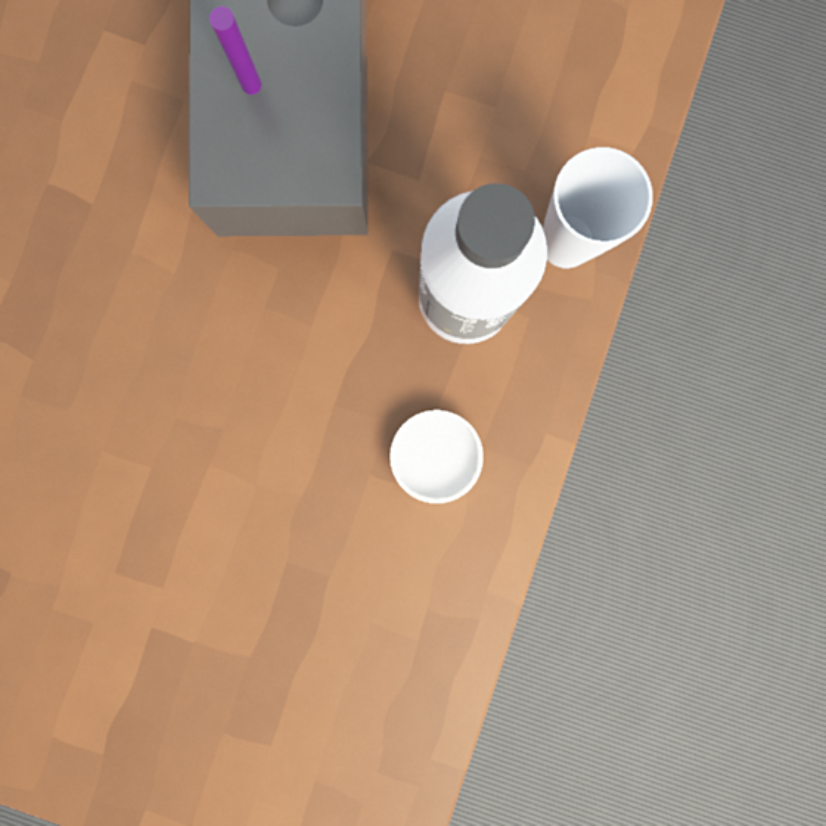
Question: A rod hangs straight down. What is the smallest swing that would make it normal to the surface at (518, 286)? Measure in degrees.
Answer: 58

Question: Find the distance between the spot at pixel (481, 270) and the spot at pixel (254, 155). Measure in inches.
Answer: 6

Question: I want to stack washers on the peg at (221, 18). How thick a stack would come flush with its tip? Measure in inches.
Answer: 2

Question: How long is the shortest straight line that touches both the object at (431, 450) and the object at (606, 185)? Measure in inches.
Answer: 4

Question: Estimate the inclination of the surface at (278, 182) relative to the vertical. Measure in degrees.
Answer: 90

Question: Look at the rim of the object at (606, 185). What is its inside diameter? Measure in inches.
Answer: 2

